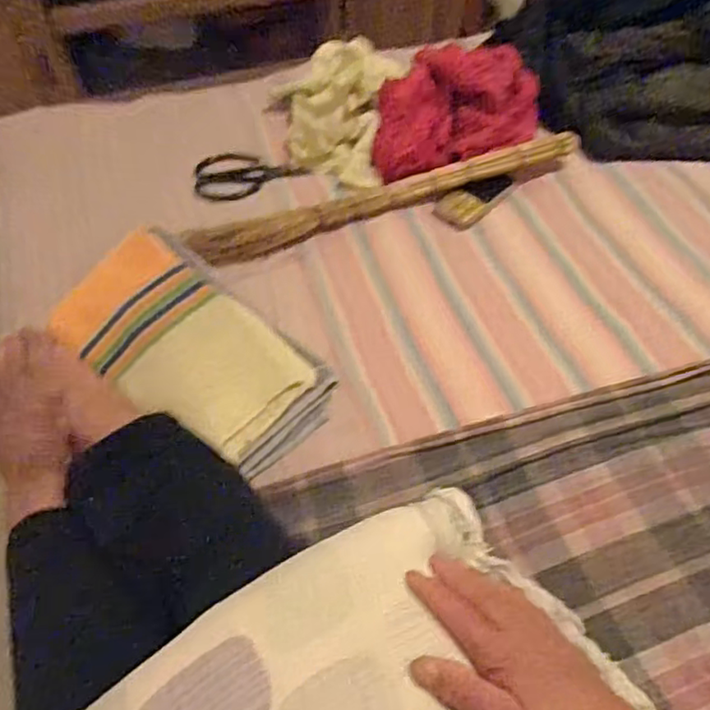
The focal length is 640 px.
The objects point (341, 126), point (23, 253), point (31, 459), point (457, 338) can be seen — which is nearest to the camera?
point (31, 459)

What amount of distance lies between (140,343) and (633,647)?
57.4 cm

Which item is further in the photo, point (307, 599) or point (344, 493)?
point (344, 493)

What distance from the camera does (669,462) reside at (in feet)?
2.035

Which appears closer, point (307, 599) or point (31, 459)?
point (307, 599)

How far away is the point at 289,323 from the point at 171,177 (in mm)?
349

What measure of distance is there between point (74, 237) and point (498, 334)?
22.75 inches

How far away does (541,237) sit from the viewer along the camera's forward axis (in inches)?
33.22

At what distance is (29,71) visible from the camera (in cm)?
152.0

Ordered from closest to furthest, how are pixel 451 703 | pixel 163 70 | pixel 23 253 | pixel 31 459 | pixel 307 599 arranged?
pixel 451 703, pixel 307 599, pixel 31 459, pixel 23 253, pixel 163 70

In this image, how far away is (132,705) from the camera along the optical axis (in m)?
0.373

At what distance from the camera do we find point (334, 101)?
3.230ft

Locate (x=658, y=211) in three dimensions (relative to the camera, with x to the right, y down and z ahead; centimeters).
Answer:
(40.8, -19.3, 86.2)

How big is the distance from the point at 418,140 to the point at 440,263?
0.595ft

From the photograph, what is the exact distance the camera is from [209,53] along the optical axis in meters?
1.685

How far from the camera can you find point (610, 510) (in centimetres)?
60.4

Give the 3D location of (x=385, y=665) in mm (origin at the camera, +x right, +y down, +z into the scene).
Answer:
(18, 184, 381)

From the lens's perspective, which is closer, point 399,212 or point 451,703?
point 451,703

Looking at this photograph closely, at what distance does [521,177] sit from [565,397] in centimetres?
37.1

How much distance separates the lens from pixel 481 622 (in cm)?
40.5

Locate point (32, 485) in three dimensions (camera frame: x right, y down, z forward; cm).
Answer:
(-30.4, 12.3, 60.5)

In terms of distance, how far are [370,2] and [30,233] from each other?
99.8cm

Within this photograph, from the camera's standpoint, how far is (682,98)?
0.992 meters
